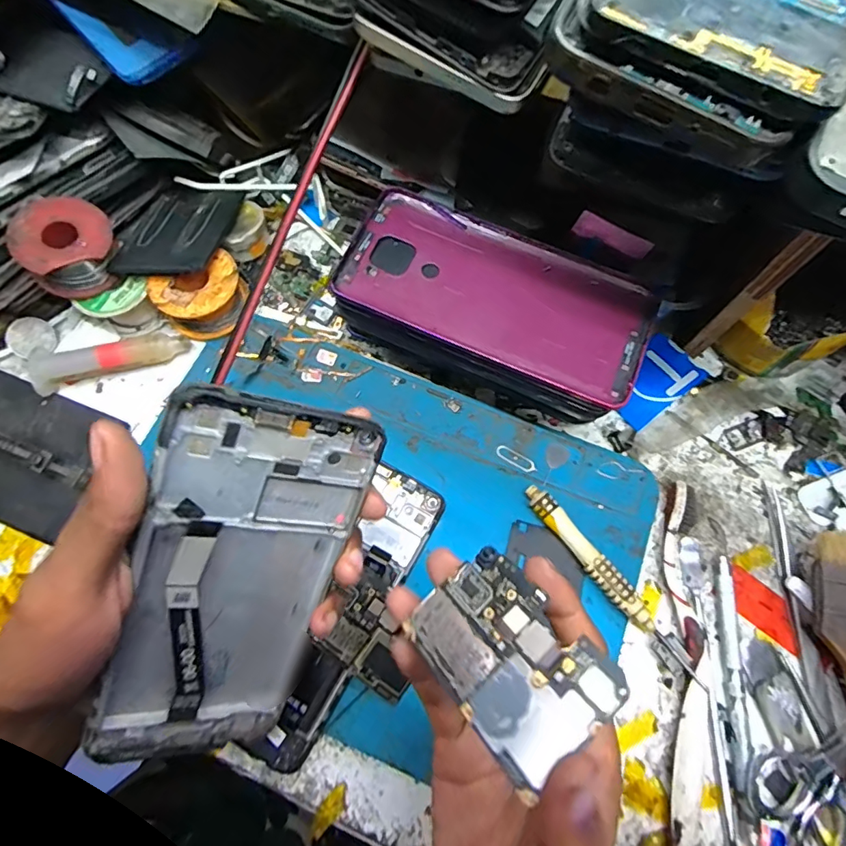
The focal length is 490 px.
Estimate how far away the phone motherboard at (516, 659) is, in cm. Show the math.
Endpoints: (432, 589), (584, 746)
Physical size ≈ 7.1 cm
Apparent size = √((584 - 432)² + (746 - 589)²) = 219 px
Distance = focal length · physical size / apparent size = 490 · 7.1 / 219 = 15.9 cm
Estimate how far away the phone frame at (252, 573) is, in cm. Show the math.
Endpoints: (269, 397), (180, 754)
Physical size ≈ 13.7 cm
Apparent size = √((269 - 180)² + (754 - 397)²) = 368 px
Distance = focal length · physical size / apparent size = 490 · 13.7 / 368 = 18.2 cm
